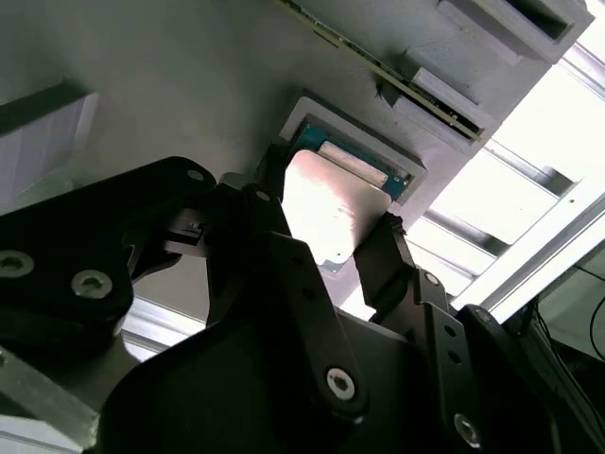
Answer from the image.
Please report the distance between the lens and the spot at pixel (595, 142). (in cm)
15.7
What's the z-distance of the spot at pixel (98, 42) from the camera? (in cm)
13.4
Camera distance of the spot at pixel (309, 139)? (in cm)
13.5
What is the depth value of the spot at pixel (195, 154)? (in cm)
15.6
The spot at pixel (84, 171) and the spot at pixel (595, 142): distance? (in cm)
21.8
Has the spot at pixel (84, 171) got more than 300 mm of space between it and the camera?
No.
